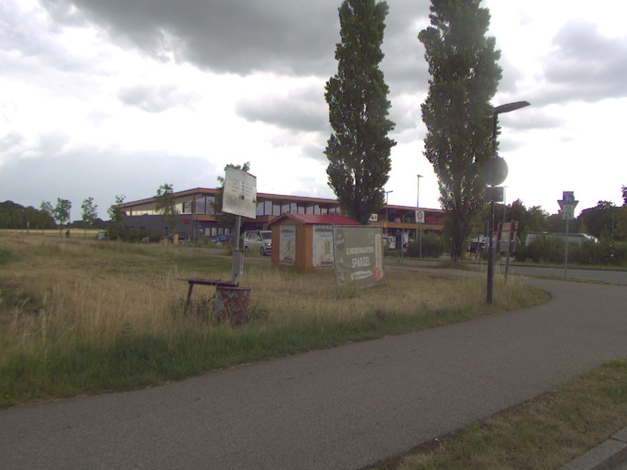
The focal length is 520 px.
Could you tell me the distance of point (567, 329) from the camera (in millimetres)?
8407

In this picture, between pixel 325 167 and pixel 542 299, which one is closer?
pixel 542 299

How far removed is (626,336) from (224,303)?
20.0ft

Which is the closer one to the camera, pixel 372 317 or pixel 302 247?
pixel 372 317

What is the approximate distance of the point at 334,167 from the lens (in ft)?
100

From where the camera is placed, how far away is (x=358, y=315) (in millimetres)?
8330

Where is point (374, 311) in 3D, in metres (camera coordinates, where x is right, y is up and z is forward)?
(1.02, -1.24, 8.76)

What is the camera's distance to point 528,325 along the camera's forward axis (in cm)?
872

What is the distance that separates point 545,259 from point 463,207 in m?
10.3

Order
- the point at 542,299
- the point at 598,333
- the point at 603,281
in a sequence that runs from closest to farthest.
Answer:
1. the point at 598,333
2. the point at 542,299
3. the point at 603,281

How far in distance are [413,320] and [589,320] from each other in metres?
3.33

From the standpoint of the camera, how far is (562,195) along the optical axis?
64.6ft

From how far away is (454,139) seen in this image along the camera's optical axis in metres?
23.7

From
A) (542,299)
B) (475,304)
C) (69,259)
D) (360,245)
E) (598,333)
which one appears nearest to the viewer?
(598,333)

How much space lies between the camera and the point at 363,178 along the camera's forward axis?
29788 mm

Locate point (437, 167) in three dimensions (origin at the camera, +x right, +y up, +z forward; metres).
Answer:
(5.85, 3.05, 24.62)

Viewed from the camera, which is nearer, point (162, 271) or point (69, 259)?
point (162, 271)

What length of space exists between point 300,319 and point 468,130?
17960 mm

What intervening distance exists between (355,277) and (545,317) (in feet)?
18.6

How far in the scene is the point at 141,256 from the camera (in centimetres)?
3151

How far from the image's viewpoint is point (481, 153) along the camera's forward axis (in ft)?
79.1

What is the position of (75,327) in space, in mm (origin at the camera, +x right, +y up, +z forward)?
(-2731, -1025, 5931)

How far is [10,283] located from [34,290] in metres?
3.56
